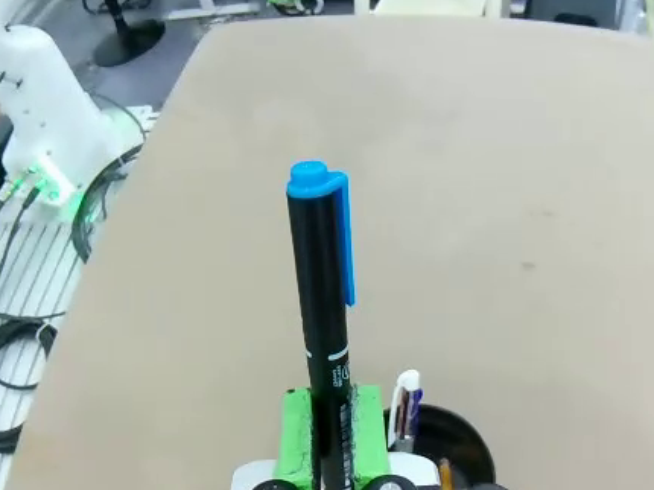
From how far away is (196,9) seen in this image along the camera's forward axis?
250.7 cm

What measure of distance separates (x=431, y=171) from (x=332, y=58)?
0.704 ft

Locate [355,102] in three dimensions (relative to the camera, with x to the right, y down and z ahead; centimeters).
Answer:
(2.9, -15.0, 56.6)

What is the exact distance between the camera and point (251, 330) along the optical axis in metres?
0.43

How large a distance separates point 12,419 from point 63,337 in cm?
21.8

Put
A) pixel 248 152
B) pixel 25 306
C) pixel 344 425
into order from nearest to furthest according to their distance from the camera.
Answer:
pixel 344 425 → pixel 248 152 → pixel 25 306

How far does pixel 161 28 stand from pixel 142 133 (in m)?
1.94

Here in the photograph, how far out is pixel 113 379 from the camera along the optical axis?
1.391 ft

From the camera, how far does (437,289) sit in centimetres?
42.4

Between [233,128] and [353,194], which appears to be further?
[233,128]

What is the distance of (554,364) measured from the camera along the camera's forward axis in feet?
1.22

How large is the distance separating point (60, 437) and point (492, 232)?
39.9 centimetres

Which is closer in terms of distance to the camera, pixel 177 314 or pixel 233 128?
pixel 177 314

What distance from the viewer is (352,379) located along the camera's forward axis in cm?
39.2

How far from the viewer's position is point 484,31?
0.62 metres

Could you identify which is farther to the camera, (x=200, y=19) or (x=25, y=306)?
(x=200, y=19)

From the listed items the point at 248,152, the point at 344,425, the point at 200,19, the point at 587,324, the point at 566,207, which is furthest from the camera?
the point at 200,19

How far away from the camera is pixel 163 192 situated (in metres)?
0.54

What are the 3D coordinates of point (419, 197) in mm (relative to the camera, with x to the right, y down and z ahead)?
(80, -43, 479)

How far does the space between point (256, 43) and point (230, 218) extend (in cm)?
28.7

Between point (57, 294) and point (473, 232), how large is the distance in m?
0.52

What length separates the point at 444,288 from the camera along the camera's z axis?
1.389ft

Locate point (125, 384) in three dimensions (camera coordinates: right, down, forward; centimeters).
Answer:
(-16.5, 11.1, 42.0)
